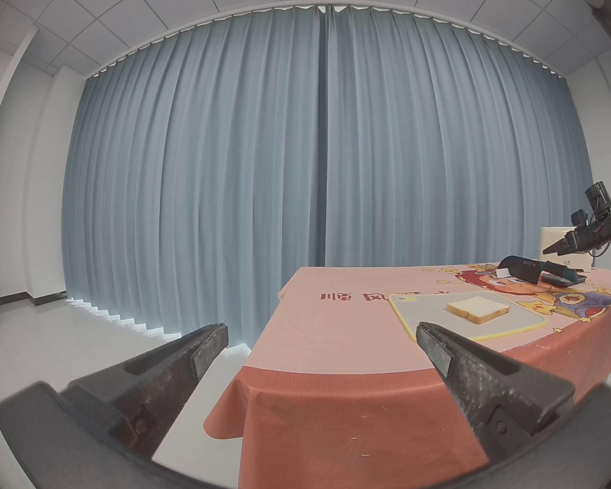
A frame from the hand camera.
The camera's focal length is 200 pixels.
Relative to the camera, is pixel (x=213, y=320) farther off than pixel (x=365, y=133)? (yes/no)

Yes

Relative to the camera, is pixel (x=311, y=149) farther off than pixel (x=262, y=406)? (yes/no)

Yes

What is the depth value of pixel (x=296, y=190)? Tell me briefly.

Looks like 1.210 m.

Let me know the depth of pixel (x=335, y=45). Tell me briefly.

Looks like 1.083 m.

